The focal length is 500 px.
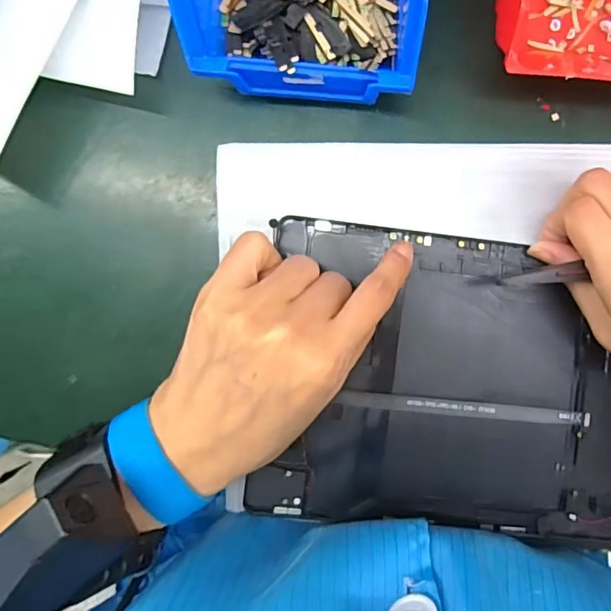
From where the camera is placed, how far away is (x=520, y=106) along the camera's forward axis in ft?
0.839

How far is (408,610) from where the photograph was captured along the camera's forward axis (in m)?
0.207

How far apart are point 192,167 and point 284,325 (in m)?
0.119

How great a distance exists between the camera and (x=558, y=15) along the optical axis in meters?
0.246

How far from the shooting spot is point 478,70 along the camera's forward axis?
256 mm

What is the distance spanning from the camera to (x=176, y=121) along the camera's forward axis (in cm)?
27.8

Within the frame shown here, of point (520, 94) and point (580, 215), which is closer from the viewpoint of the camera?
point (580, 215)

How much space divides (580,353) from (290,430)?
160 millimetres

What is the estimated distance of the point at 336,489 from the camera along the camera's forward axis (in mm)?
278

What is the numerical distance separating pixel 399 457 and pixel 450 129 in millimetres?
182

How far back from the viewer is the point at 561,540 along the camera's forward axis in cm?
26.5

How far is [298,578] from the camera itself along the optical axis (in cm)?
24.3

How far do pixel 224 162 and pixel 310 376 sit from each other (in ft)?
0.420

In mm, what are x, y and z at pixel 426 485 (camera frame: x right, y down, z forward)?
(67, 96, 272)

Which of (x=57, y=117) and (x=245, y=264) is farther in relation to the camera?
(x=57, y=117)

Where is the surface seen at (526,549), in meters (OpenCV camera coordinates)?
(0.117, 0.128, 0.259)

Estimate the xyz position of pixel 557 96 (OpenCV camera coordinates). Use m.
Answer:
(0.140, -0.117, 0.252)

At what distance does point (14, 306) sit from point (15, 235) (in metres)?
0.036

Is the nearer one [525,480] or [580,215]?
[580,215]

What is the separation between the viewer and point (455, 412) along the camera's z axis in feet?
0.868

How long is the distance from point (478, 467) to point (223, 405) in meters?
0.142
